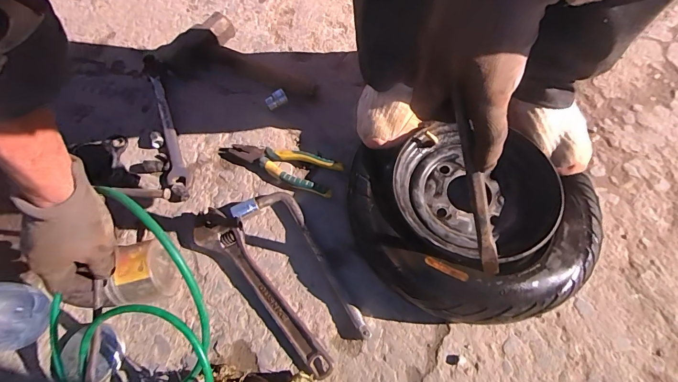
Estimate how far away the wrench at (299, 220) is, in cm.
53.6
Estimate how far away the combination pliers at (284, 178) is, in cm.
60.9
